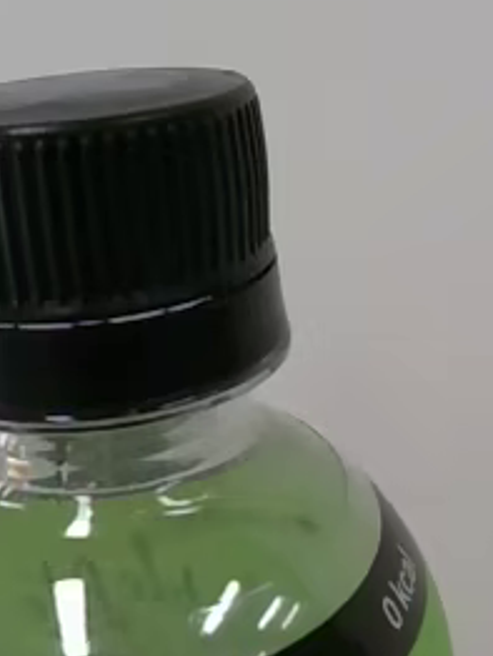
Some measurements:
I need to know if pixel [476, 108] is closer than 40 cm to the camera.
yes
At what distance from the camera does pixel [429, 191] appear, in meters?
Approximately 0.26 m.
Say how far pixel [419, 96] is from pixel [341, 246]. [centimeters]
The distance is about 4 cm.
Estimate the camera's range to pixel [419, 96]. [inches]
I'd say 10 in.
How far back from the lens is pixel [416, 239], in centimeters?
Roughly 26 cm from the viewpoint.
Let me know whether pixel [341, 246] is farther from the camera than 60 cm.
no
